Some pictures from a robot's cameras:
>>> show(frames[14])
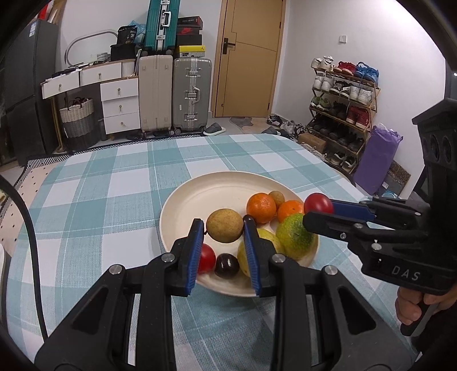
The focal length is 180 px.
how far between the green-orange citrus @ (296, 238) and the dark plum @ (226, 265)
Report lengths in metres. 0.074 meters
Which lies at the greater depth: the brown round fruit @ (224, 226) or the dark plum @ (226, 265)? the dark plum
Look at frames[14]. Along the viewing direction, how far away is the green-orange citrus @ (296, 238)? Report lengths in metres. 0.161 meters
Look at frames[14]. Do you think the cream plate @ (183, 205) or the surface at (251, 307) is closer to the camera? the surface at (251, 307)
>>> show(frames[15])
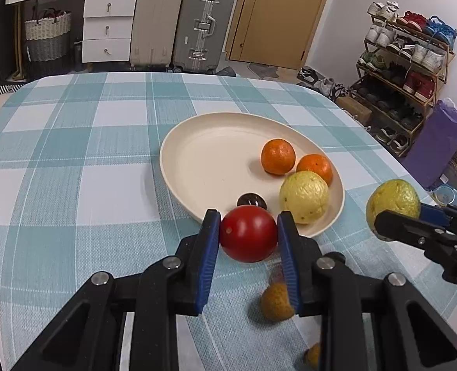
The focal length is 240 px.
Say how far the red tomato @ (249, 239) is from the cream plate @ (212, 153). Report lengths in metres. 0.173 meters
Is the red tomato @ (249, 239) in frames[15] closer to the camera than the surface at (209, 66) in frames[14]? yep
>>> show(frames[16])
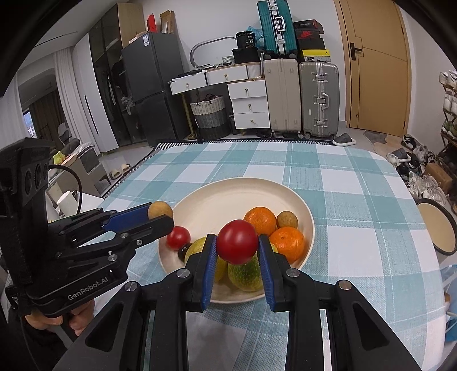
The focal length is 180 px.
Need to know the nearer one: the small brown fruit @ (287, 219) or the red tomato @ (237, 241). the red tomato
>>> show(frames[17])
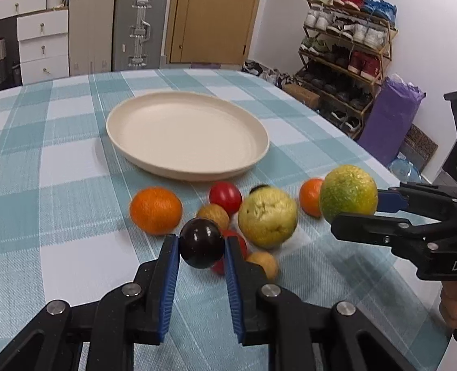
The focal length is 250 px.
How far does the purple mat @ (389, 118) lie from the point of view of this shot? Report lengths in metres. 1.252 meters
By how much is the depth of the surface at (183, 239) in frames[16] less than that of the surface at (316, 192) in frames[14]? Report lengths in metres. 0.104 meters
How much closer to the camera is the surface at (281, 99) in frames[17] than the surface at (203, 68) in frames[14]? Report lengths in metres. 0.795 meters
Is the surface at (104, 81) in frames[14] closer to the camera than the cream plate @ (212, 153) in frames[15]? nope
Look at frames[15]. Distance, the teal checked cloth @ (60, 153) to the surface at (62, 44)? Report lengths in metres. 1.514 meters
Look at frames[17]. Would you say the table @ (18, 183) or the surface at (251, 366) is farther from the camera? the table @ (18, 183)
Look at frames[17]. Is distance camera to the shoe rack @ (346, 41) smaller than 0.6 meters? nope
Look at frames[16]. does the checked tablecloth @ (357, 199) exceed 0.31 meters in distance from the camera nope
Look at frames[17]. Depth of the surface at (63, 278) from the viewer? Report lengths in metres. 0.141 meters
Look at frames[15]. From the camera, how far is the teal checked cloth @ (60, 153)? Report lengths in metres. 0.224 meters
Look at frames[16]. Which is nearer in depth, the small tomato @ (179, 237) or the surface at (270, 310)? the surface at (270, 310)
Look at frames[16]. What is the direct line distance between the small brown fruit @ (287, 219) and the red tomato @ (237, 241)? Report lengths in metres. 0.105 meters
